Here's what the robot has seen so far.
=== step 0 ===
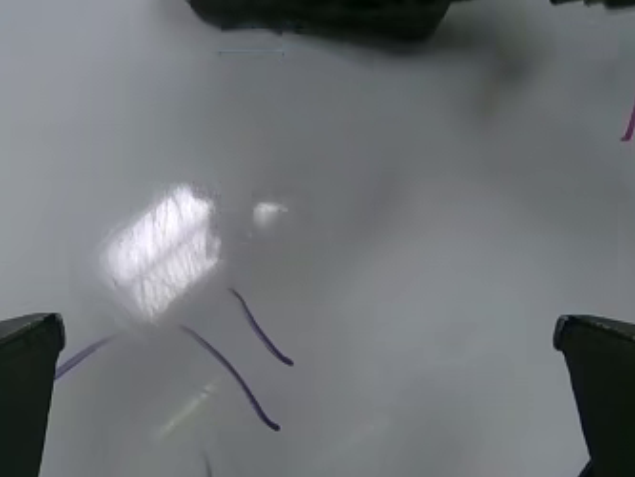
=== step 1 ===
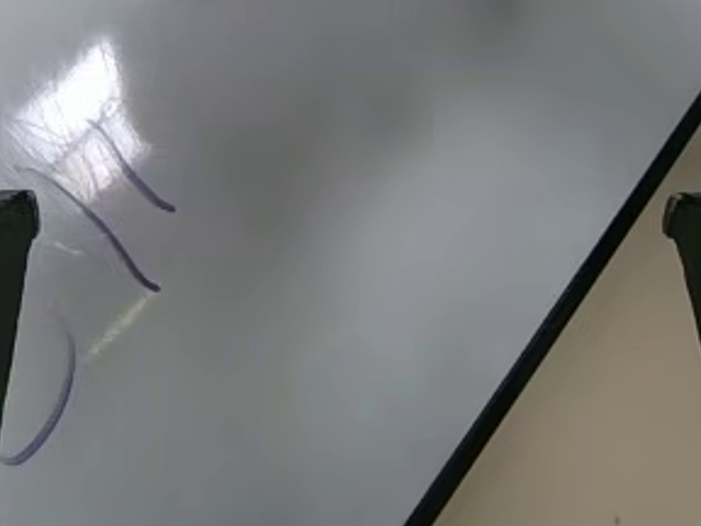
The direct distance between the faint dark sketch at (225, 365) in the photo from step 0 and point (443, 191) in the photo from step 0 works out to 0.078 m.
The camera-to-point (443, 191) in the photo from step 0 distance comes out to 0.209 m.
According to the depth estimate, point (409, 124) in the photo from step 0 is 0.211 m from the camera.
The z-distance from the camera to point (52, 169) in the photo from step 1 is 0.177 m.
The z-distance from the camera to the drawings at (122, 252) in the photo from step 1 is 0.180 m.
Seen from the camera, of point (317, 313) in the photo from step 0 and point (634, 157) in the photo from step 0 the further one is point (634, 157) in the photo from step 0.
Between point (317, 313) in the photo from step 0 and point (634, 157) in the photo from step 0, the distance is 0.122 m.
